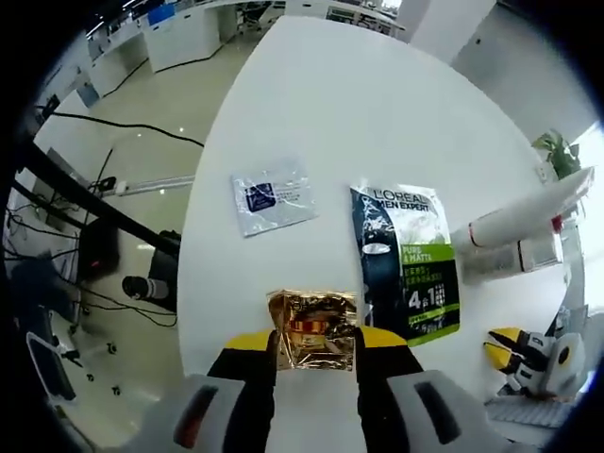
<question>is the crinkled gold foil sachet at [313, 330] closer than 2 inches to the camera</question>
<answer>no</answer>
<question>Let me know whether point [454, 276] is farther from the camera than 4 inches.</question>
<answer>yes</answer>
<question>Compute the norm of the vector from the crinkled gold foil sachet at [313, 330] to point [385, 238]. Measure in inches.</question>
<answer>about 3.9 inches</answer>
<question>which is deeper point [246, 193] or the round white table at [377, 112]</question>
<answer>the round white table at [377, 112]</answer>
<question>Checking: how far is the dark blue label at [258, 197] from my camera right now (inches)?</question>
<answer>about 6.1 inches</answer>
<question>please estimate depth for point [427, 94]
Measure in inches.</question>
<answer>about 10.8 inches</answer>
